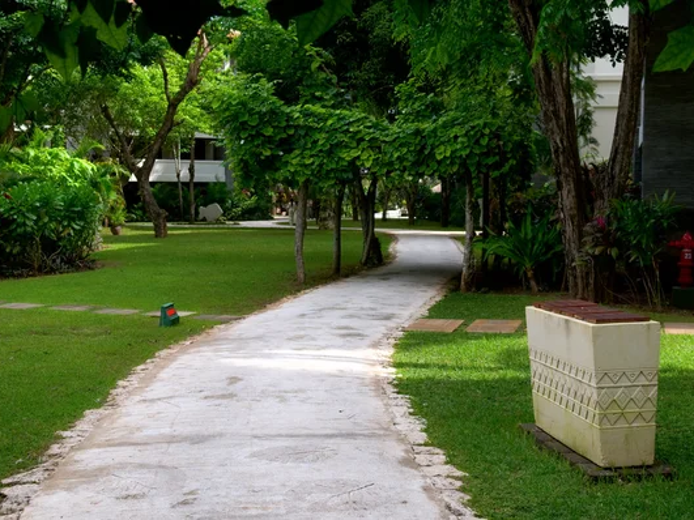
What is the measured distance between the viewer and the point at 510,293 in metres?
17.6

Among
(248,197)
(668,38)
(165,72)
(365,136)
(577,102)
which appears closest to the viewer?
(668,38)

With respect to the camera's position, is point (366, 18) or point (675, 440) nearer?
point (675, 440)

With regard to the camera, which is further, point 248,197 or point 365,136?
point 248,197

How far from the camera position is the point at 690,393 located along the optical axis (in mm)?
8526

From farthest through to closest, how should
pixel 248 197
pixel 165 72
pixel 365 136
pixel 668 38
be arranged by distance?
pixel 248 197, pixel 165 72, pixel 365 136, pixel 668 38

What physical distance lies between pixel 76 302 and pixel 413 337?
6.72 metres

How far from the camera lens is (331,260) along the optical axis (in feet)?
81.3

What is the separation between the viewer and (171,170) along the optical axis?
5779 centimetres

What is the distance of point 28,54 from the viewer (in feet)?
10.1

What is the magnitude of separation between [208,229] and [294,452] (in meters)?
35.8

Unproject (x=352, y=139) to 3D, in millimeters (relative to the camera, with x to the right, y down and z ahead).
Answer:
(95, -2193, 18672)

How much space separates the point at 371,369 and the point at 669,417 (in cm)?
330

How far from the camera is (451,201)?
48166mm

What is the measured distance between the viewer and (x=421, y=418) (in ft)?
25.1

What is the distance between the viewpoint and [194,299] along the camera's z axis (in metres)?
16.9

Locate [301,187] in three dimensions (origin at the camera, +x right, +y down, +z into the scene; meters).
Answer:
(-0.87, -1.38, 19.52)

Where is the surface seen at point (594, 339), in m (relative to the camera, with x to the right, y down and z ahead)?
(1.39, 0.44, 5.78)

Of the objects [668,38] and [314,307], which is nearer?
[668,38]

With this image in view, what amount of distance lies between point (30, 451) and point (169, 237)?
28.4 m

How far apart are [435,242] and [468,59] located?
14.1 metres

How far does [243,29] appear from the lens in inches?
806

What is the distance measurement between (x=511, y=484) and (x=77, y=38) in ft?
13.4
